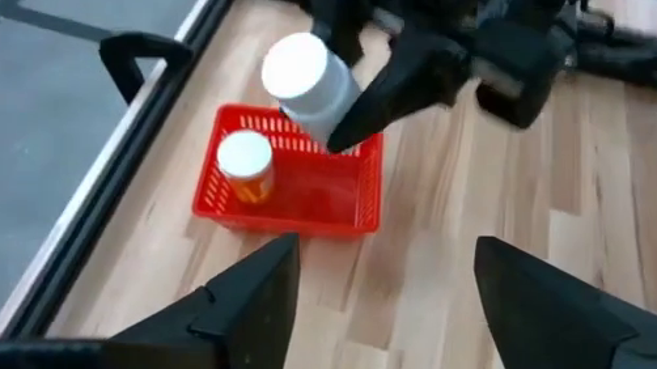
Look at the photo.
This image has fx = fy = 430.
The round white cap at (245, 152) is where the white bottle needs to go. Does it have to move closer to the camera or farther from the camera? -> Farther
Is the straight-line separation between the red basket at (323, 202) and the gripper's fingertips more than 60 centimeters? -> No
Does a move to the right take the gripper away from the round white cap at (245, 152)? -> Yes
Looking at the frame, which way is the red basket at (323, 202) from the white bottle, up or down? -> Down
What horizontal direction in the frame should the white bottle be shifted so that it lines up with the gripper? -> Right
